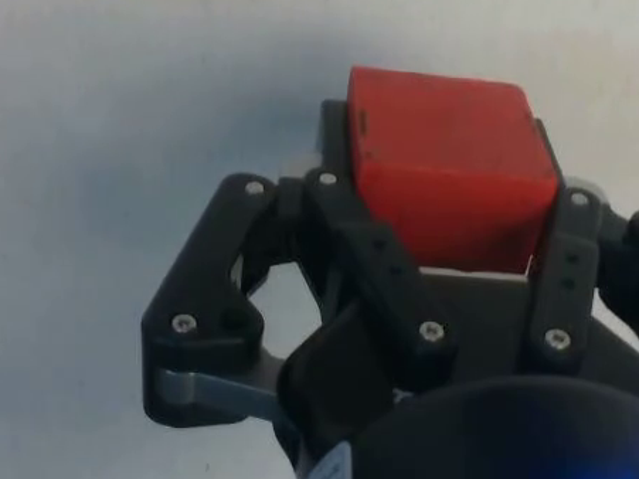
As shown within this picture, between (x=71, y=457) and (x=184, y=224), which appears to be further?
(x=71, y=457)

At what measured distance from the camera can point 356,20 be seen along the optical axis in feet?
1.040

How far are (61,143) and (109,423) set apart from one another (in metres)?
0.174

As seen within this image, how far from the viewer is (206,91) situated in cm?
33.3

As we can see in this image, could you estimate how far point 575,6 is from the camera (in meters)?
0.317

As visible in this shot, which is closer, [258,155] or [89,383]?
[258,155]

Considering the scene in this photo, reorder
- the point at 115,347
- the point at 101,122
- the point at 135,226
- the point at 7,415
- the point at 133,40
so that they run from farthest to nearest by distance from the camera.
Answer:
the point at 7,415, the point at 115,347, the point at 135,226, the point at 101,122, the point at 133,40

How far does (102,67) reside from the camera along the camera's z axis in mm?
326

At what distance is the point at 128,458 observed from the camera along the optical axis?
475 mm

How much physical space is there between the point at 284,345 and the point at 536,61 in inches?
7.10

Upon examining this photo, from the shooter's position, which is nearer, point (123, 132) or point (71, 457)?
point (123, 132)

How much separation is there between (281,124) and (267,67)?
0.025m

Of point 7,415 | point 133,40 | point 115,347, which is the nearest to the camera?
point 133,40

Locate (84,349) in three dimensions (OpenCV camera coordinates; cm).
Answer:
(-11.4, 5.3, 41.9)

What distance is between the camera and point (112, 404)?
44.5 cm

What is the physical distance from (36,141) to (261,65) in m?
0.095

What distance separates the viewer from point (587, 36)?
32.4 cm

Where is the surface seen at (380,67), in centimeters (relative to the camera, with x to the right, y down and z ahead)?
(2.3, -6.5, 32.8)

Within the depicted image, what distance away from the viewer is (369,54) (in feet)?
1.067

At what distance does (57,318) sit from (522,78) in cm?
23.5

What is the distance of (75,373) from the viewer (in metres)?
0.430

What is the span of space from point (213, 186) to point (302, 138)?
0.044m

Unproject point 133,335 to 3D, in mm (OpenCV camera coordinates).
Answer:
(-89, 46, 414)
